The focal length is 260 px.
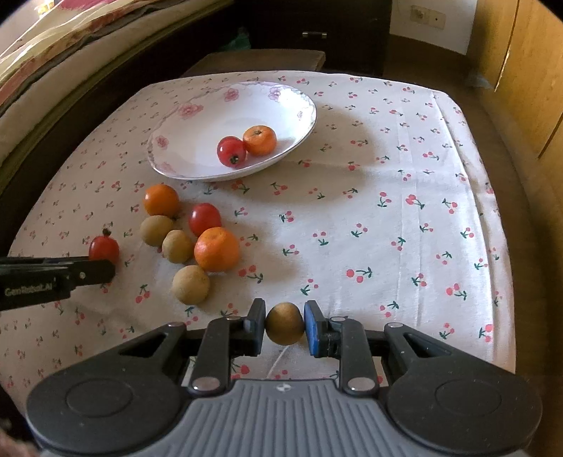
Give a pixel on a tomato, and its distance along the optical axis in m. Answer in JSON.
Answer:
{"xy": [205, 218], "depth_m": 0.205}

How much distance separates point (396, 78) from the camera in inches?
35.28

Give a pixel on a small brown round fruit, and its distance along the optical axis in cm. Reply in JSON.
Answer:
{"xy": [284, 324], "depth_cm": 12.7}

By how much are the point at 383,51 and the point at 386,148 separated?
0.84 metres

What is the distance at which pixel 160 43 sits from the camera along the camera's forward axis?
0.50m

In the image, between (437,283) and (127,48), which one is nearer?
(437,283)

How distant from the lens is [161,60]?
1.706ft

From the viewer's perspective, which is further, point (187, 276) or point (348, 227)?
point (348, 227)

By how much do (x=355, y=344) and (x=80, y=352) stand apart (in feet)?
0.77

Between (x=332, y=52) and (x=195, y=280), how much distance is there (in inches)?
40.75

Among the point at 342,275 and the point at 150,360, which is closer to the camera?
the point at 150,360

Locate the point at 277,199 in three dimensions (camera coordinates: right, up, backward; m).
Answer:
(-0.003, 0.026, -0.235)

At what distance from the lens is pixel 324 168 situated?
0.25 m

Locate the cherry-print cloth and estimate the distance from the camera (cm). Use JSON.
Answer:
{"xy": [387, 210], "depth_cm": 21.8}

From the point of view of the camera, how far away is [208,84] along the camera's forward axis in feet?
1.31

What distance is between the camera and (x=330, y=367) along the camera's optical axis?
154 mm

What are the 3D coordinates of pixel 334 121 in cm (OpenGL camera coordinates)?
(6.3, 13.0, -29.7)

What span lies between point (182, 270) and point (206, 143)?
167mm

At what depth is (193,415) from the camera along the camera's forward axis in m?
0.04

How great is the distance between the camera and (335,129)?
11.35 inches
